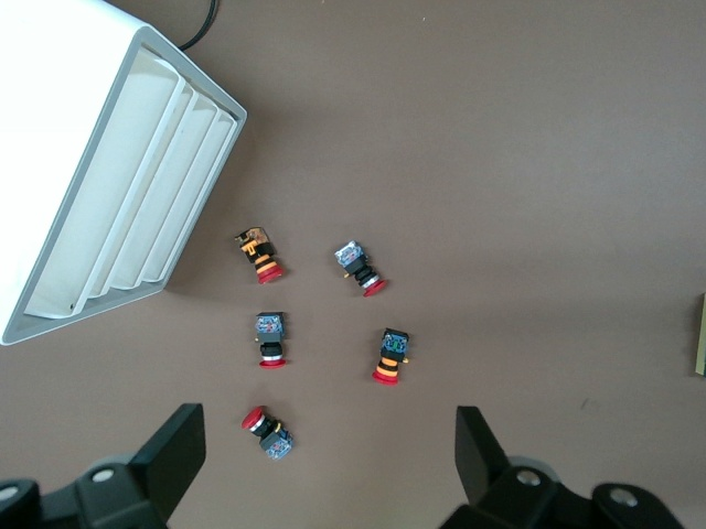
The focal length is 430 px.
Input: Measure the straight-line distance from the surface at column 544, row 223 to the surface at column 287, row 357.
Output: 16.5 inches
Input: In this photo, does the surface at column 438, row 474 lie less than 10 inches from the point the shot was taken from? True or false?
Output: false
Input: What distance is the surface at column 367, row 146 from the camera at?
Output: 23.5 inches
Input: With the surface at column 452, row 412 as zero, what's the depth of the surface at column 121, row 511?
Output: -21.6 inches
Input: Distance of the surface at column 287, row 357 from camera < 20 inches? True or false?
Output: false
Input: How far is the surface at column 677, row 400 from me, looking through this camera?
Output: 24.9 inches
